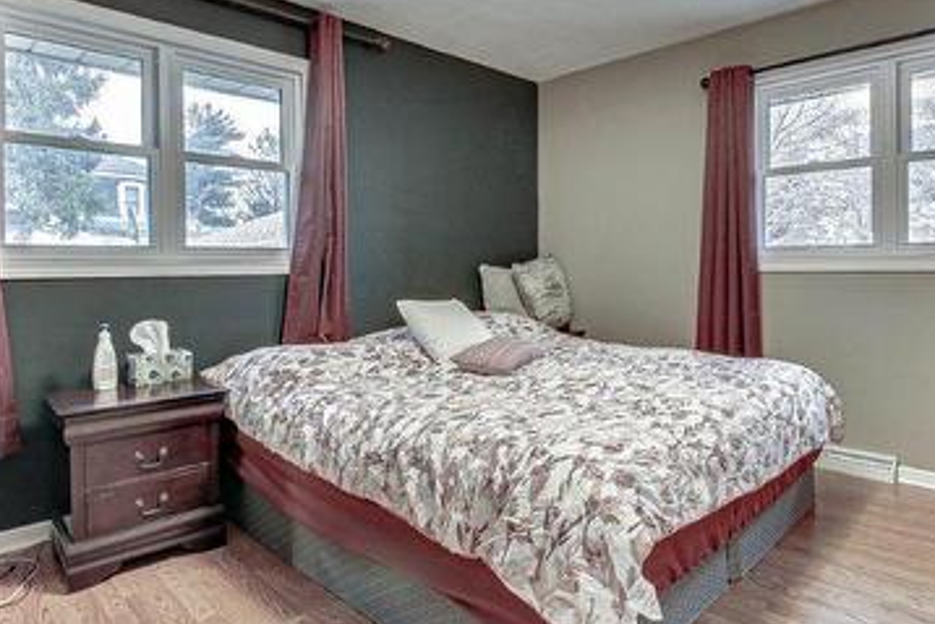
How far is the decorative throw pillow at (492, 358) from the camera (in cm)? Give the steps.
Endpoints: (452, 361), (542, 352)
Real span ≈ 38.8 cm
Span in pixels = √((542 − 452)² + (361 − 352)²) = 90 px
Focal length ≈ 620 px
Distance from the camera = focal length × real span / span in pixels = 620 × 38.8 / 90 = 267.3 cm
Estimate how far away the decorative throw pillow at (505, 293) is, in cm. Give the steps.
Endpoints: (501, 266), (501, 312)
Real span ≈ 29.7 cm
Span in pixels = 312 − 266 = 46 px
Distance from the camera = focal length × real span / span in pixels = 620 × 29.7 / 46 = 400.3 cm
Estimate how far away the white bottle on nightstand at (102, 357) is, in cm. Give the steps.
Endpoints: (104, 323), (104, 392)
Real span ≈ 27.0 cm
Span in pixels = 392 − 323 = 69 px
Distance from the camera = focal length × real span / span in pixels = 620 × 27.0 / 69 = 242.6 cm
